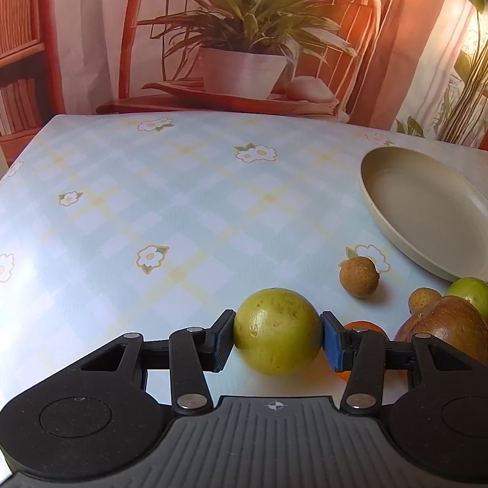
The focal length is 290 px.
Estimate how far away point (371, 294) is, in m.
0.202
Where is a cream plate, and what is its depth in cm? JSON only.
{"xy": [427, 210], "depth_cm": 27.7}
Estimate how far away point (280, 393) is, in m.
0.148
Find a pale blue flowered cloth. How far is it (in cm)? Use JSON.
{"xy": [146, 223], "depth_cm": 20.8}
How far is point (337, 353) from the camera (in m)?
0.108
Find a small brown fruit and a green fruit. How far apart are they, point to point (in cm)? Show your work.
Small brown fruit: pixel (359, 277), depth ≈ 18.0 cm
Green fruit: pixel (276, 325), depth ≈ 12.4 cm
Gap in the image plane ≈ 5.6 cm
Depth gap = 18.0 - 12.4 = 5.6 cm
Distance = sqrt(gap in the image plane^2 + depth gap^2) = sqrt(5.6^2 + 5.6^2) = 7.9 cm
